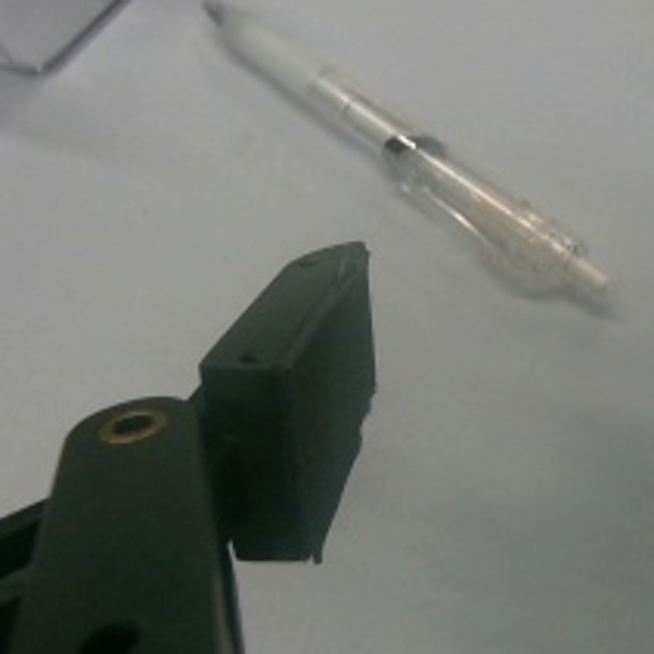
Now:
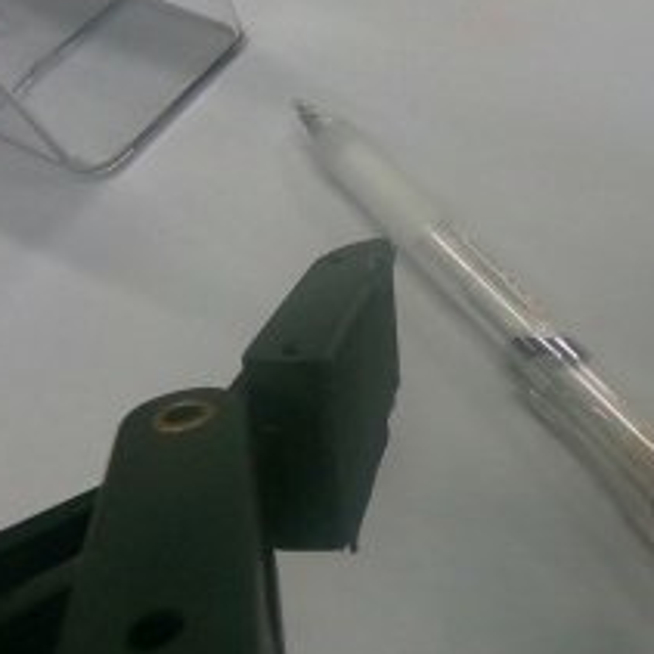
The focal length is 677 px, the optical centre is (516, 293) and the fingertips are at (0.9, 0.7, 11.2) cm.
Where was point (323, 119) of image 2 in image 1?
[226, 9]
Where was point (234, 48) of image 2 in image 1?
out of view
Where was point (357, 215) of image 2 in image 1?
[263, 82]
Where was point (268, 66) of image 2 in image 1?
out of view
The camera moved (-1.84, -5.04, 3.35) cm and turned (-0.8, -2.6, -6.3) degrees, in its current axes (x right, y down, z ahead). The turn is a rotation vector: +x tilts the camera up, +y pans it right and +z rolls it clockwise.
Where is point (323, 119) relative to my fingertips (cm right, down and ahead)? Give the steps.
Match in image 1: (226, 9)
Lens distortion: small
With the camera's turn undone = (226, 9) rotated by (0.8, 2.6, 6.3) degrees = (293, -25)
Parallax in y = -25 − 119 = -144 px
Pixels from centre = -25 − 293 = -318 px
Depth = (focal length × move down − pixels from centre × move ahead) ÷ parallax = (677 × (-5.04) − (-318) × 3.35) ÷ (-144) = (-3412.08 − (-1065.3)) ÷ (-144) = -2346.78 ÷ (-144) = 16.3 cm
Right of the camera = (x − centre x) × depth ÷ focal length = (323 − 516) × 16.3 ÷ 677 = -4.6 cm
Down from the camera = (y − centre y) × depth ÷ focal length = (119 − 293) × 16.3 ÷ 677 = -4.2 cm
Offset = (right, down, depth) − fingertips = (-4.6, -4.2, 16.3) − (0.9, 0.7, 11.2) = (-5.5, -4.9, 5.1) cm
Between the fingers? no
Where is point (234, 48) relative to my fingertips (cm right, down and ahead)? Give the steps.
Match in image 1: out of view, so can't triangulate
Estimated depth ≈ 18.4 cm
Right of the camera = (x − centre x) × depth ÷ focal length = (234 − 516) × 18.4 ÷ 677 = -7.7 cm
Down from the camera = (y − centre y) × depth ÷ focal length = (48 − 293) × 18.4 ÷ 677 = -6.7 cm
Offset = (right, down, depth) − fingertips = (-7.7, -6.7, 18.4) − (0.9, 0.7, 11.2) = (-8.6, -7.4, 7.2) cm
Between the fingers? no
